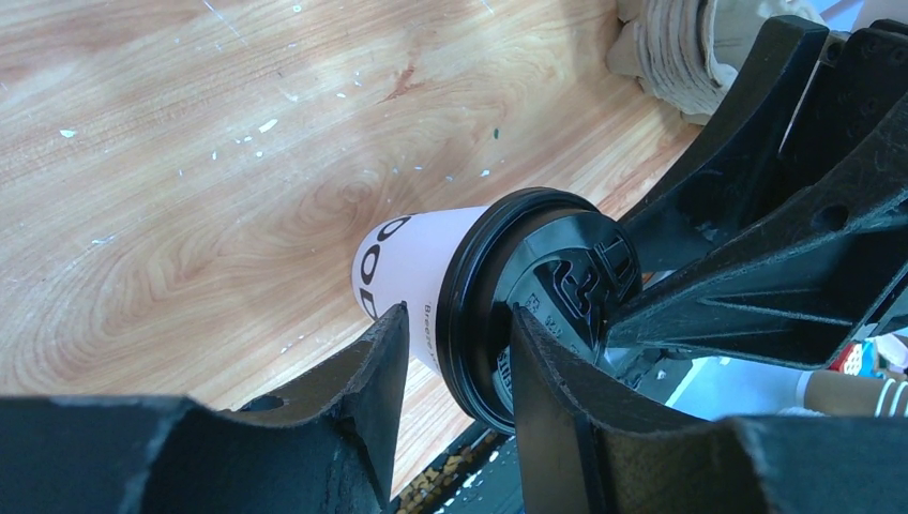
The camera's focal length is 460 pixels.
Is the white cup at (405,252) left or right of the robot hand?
left
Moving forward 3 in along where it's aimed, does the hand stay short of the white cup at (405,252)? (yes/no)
no
